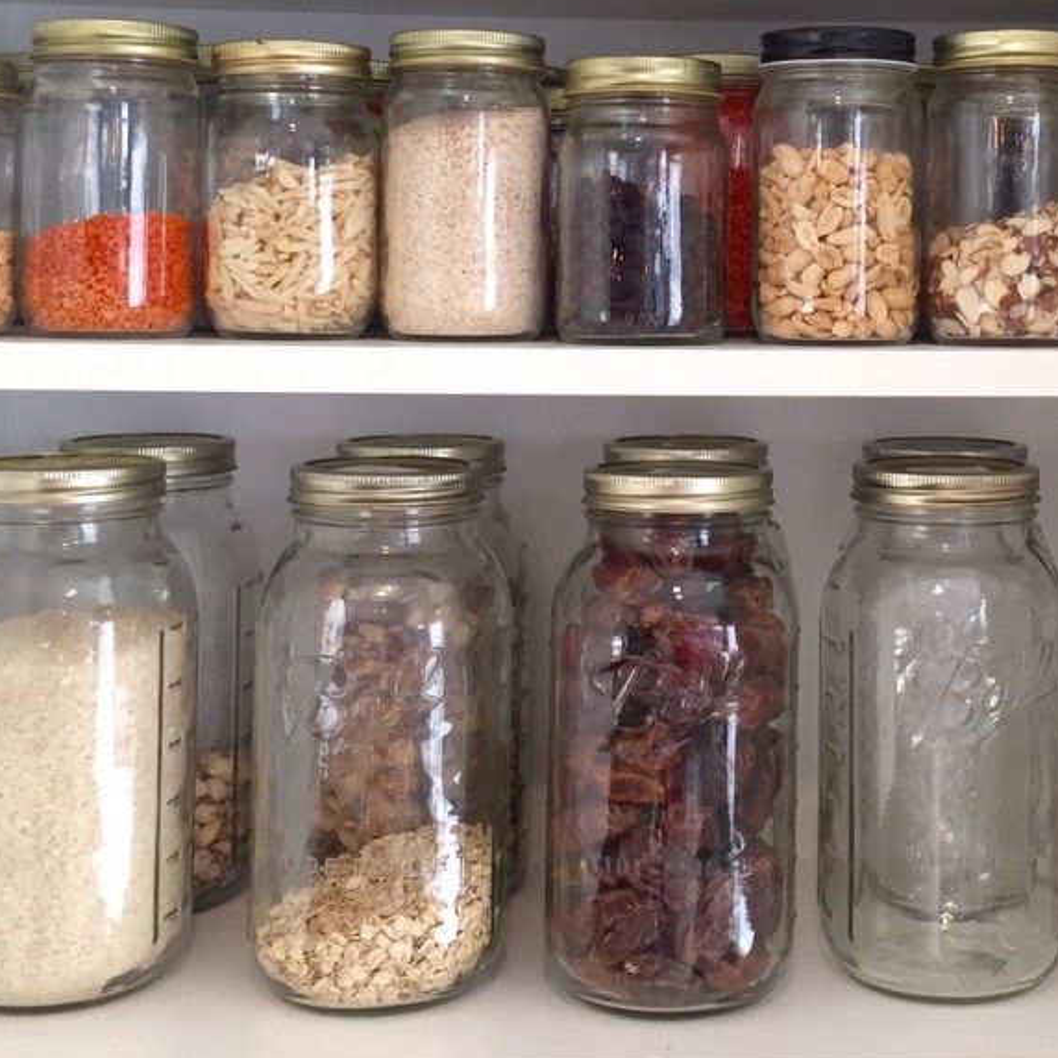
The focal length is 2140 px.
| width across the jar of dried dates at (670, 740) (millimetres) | 105 |
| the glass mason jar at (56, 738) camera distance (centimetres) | 90.0 |
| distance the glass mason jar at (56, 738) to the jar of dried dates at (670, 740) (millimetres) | 258 |
